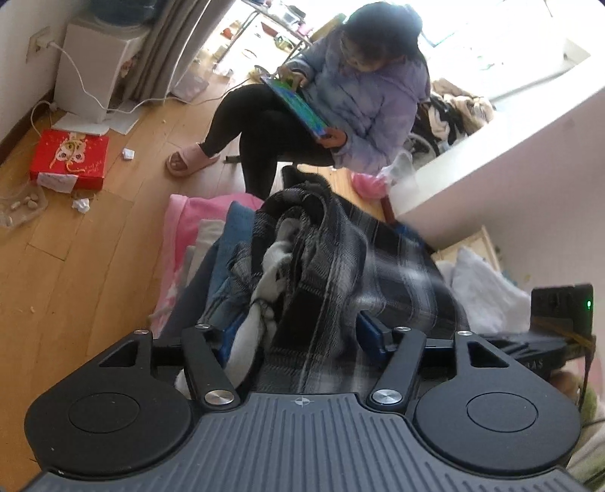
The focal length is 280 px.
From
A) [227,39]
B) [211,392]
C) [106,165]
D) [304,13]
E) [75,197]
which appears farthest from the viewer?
[227,39]

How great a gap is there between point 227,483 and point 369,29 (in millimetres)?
738

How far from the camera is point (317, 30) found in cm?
100.9

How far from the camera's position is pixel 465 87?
1.39 metres

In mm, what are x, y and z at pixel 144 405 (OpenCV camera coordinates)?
(-38, 37, 52)

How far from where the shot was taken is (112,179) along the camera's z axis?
66.5cm

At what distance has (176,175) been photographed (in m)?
0.81

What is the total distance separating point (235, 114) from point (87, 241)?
0.49 m

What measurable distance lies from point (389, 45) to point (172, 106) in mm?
814

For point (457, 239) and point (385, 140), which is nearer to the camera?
point (385, 140)

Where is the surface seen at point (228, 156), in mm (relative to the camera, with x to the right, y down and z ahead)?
(-273, -340, 977)

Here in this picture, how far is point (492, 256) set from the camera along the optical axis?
138.0 cm

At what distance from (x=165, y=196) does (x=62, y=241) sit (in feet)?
1.12

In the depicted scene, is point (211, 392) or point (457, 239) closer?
point (211, 392)

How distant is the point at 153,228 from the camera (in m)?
0.71

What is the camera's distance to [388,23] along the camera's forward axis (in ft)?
1.57

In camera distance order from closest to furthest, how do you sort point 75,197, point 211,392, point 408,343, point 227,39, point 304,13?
point 211,392 < point 408,343 < point 75,197 < point 304,13 < point 227,39

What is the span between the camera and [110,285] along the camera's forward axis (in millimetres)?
569

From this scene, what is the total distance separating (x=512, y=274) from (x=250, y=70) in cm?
214.2

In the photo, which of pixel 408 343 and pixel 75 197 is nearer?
pixel 408 343

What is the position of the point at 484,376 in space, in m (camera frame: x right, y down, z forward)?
(0.050, 0.035, 0.061)

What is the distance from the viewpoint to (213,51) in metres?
1.25

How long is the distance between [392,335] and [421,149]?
1.83m
